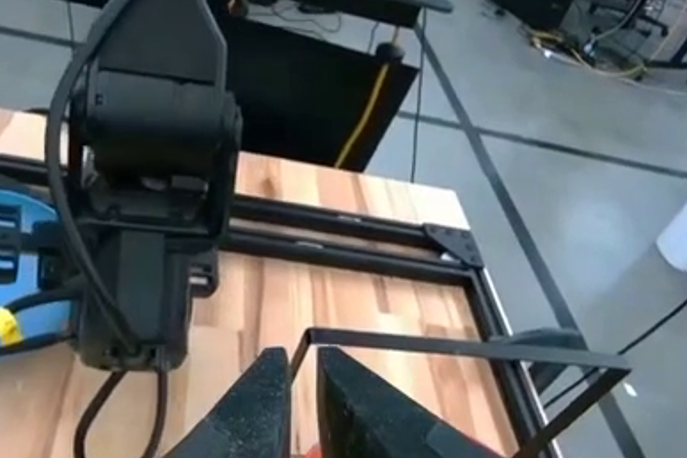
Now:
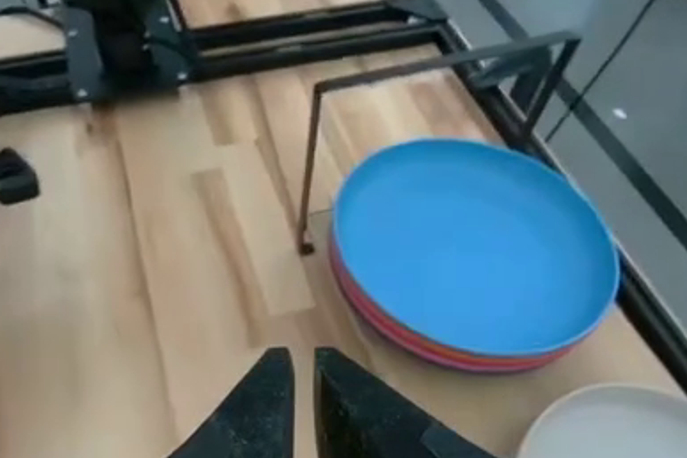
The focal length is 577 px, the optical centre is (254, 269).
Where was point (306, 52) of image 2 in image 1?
[325, 254]
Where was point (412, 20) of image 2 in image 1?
[446, 257]
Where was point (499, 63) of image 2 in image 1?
[526, 336]
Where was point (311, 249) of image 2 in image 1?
out of view
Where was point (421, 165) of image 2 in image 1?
hidden
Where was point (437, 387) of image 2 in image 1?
out of view
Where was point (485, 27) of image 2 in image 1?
[516, 262]
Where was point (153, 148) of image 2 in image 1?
hidden
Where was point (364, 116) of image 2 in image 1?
hidden
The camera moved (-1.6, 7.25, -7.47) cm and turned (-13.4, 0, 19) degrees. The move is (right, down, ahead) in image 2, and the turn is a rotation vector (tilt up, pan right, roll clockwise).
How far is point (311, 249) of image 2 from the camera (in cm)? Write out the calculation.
Match in image 1: out of view, so can't triangulate
Depth ≈ 52.4 cm
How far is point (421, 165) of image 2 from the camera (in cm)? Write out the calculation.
Match in image 1: hidden, so can't triangulate
Depth ≈ 46.5 cm
